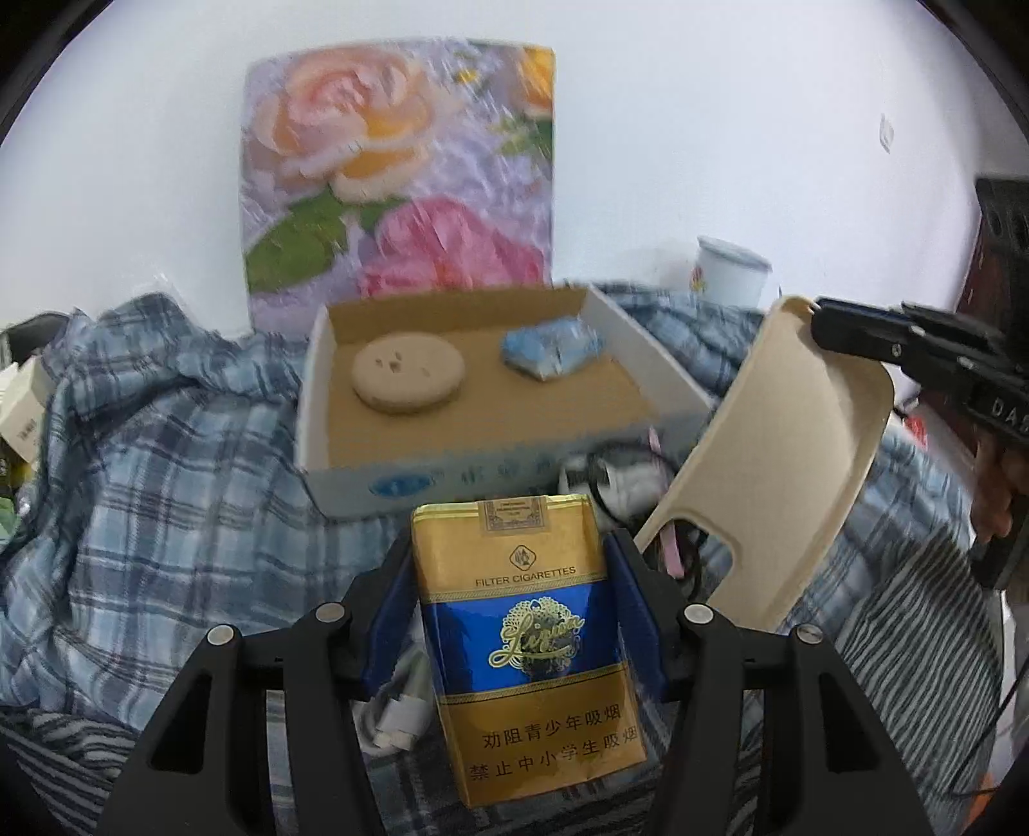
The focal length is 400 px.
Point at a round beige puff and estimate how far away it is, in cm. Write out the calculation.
Pixel: (409, 373)
Endpoints: (350, 372), (465, 372)
Apparent size = 465 - 350 = 115 px
True size ~ 8.1 cm
Distance from the camera = focal length * true size / apparent size = 400 * 8.1 / 115 = 28.2 cm
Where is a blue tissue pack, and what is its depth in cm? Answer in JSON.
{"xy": [550, 350], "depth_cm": 29.3}
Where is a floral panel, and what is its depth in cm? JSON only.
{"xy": [400, 167], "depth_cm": 28.2}
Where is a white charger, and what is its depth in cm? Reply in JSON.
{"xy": [400, 713], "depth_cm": 11.2}
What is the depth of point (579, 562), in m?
0.106
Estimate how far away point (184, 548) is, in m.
0.160
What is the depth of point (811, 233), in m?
0.564
